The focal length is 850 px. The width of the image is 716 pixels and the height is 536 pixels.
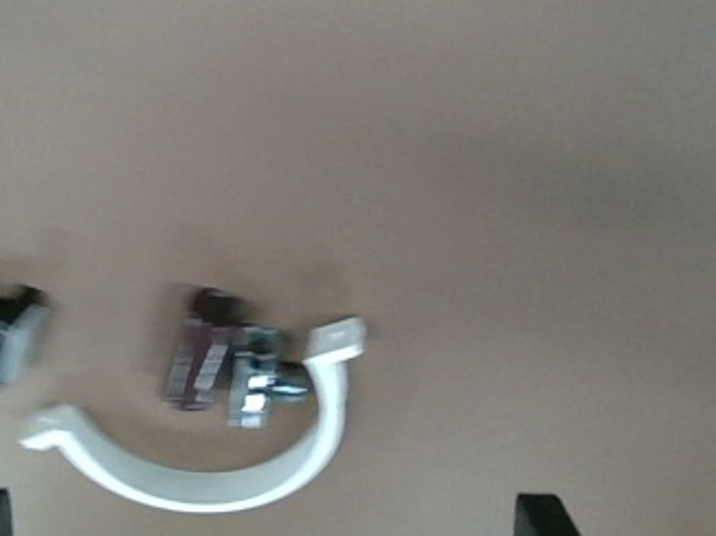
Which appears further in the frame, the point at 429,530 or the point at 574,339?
the point at 429,530

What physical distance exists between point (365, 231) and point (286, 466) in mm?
155

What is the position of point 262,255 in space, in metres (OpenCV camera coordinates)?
(-0.048, -0.007, 0.425)

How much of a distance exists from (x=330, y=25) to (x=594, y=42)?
0.372 feet

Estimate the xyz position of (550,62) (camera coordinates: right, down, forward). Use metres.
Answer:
(0.083, -0.090, 0.370)

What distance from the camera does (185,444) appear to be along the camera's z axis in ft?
1.63

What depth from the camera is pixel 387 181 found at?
0.40m

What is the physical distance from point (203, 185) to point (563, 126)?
16.9 centimetres

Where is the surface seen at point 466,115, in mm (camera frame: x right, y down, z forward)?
(49, -69, 383)

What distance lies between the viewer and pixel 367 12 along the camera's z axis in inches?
14.04

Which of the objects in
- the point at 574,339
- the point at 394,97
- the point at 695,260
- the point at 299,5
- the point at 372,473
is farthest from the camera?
the point at 372,473

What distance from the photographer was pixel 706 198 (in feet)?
1.33

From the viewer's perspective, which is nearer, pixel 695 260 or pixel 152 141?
pixel 152 141

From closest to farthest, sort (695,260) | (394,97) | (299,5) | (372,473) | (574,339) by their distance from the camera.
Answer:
1. (299,5)
2. (394,97)
3. (695,260)
4. (574,339)
5. (372,473)

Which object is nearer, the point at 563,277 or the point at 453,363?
the point at 563,277

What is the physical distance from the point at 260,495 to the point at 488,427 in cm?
13.5

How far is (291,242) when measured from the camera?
0.42 m

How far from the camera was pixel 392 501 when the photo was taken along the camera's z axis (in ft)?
1.72

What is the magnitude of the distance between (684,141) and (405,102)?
0.13 meters

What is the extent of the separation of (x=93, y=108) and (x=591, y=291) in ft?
0.85

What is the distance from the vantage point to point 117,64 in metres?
0.37

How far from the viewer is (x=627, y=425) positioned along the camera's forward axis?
0.49 m

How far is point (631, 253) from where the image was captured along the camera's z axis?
42.4 cm
